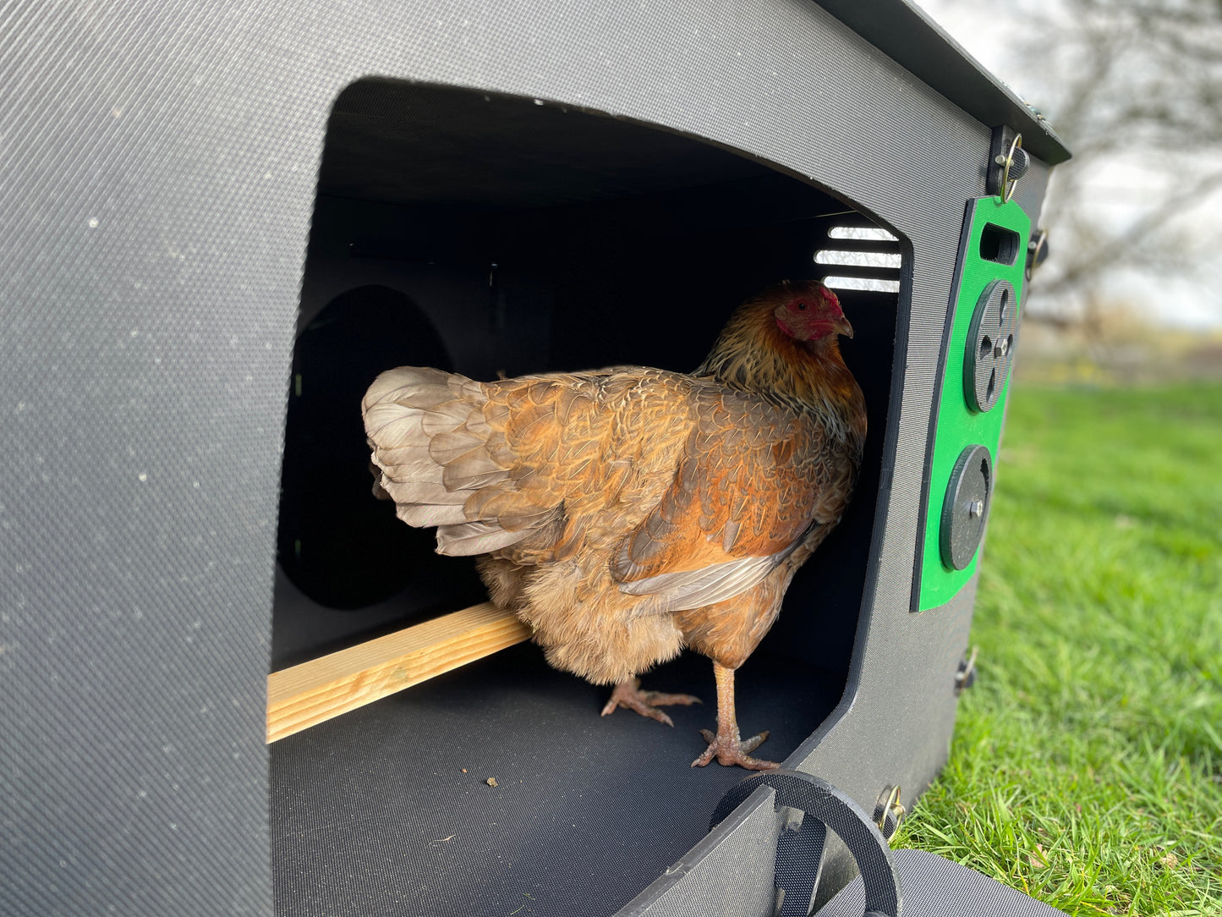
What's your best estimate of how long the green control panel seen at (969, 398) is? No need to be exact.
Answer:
~31 cm
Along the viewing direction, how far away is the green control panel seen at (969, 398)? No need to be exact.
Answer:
~72 cm
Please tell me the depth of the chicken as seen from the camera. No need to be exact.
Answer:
~71 cm
